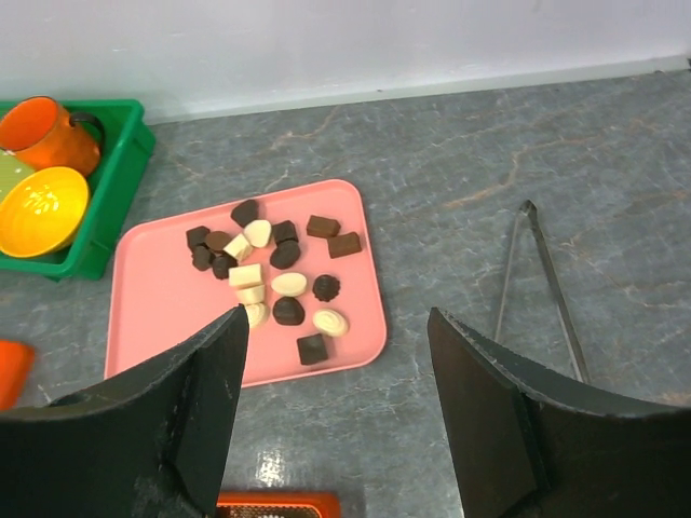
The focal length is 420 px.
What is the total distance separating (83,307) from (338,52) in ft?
1.447

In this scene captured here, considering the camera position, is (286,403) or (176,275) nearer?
(286,403)

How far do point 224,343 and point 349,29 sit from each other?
18.89 inches

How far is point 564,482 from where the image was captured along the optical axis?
0.209 feet

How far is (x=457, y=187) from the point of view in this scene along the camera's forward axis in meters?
0.482

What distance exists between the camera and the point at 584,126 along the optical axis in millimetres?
485

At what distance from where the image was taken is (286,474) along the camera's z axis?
0.392m

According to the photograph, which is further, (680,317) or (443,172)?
(443,172)

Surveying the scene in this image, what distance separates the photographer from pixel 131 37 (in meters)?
0.512

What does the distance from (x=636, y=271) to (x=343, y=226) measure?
0.984ft

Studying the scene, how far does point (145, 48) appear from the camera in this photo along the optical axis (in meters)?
0.524

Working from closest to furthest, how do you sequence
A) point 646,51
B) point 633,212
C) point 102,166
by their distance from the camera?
point 633,212, point 646,51, point 102,166

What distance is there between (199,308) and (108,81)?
356 mm

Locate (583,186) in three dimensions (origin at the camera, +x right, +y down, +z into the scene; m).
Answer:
(0.261, -0.080, 0.455)

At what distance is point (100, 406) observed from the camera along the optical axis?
6.5 centimetres

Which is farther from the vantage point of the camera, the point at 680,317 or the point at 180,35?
the point at 180,35

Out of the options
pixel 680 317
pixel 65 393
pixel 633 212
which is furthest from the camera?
pixel 65 393

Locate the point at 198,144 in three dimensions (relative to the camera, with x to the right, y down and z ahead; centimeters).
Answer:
(-20.0, -16.0, 58.0)

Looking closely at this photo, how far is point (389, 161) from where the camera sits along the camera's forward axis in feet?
1.681

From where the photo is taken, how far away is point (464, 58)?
52.4 cm

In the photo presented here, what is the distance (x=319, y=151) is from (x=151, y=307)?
0.276 meters

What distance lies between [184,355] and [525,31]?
544mm

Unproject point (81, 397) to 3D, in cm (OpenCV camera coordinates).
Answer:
(-4.6, 2.4, 7.3)
